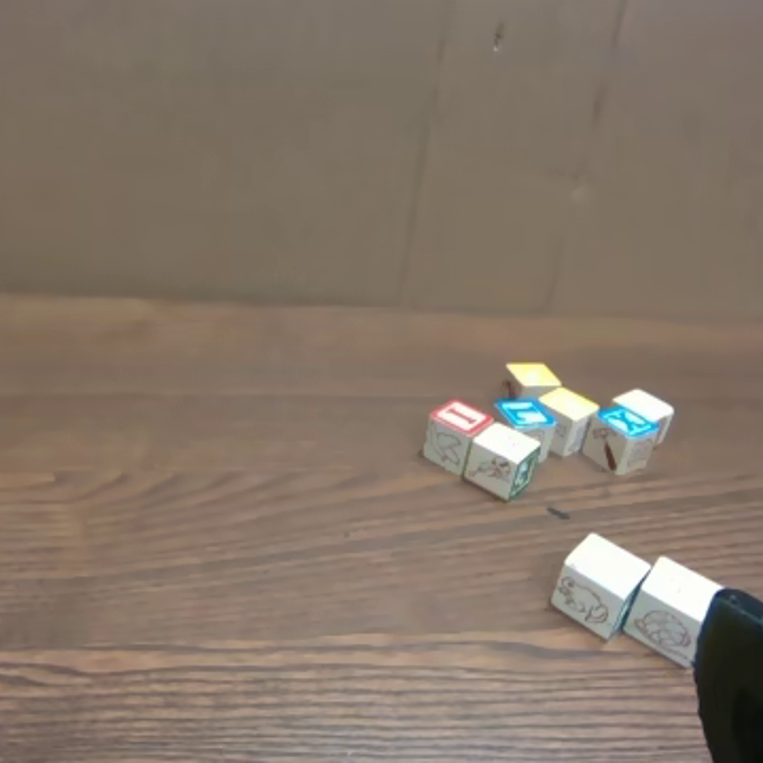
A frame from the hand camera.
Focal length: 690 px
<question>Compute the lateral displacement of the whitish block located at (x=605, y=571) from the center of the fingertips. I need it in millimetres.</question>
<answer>128 millimetres right, approximately.</answer>
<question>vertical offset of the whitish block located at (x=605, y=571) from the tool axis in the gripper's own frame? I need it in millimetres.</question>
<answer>Move 144 millimetres down.</answer>
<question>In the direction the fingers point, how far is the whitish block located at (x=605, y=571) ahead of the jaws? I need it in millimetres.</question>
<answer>174 millimetres forward.</answer>
